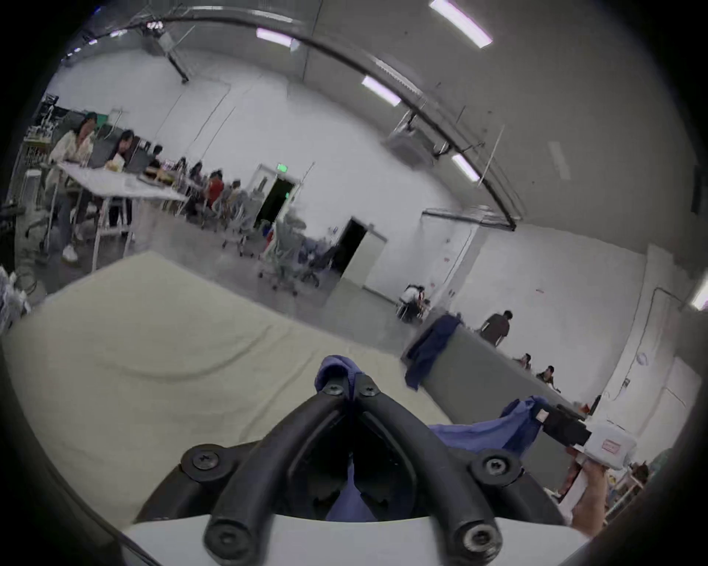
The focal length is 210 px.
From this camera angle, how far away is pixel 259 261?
12.453 ft

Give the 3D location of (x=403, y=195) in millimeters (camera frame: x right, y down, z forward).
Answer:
(1854, -3313, 7298)

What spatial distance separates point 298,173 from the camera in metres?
6.041

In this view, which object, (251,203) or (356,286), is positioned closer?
(251,203)

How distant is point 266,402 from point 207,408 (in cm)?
20.1

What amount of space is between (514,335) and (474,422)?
6141 mm

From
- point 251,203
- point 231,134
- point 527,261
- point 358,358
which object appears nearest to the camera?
point 358,358

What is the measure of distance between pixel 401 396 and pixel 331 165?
7024 millimetres

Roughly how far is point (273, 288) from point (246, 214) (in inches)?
59.09

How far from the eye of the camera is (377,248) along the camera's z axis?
767.5 centimetres

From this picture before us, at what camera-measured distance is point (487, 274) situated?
6888 mm

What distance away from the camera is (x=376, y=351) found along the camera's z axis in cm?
153.0

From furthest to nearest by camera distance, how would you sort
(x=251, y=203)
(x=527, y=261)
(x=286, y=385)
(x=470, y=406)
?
(x=527, y=261)
(x=251, y=203)
(x=470, y=406)
(x=286, y=385)

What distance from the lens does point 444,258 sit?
818.9cm

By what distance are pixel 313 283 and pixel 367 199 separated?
401.1 cm

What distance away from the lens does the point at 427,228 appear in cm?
795.8

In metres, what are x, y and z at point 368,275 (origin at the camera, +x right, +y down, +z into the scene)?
(0.530, -0.342, 7.881)

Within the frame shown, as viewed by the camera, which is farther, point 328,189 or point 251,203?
point 328,189

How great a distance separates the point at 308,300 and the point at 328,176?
15.797ft

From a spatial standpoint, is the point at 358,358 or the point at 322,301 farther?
the point at 322,301

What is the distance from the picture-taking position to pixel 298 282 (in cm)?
411.2

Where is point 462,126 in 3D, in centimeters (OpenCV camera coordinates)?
(263.4, -385.5, 372.0)

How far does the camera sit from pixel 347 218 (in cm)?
700.2
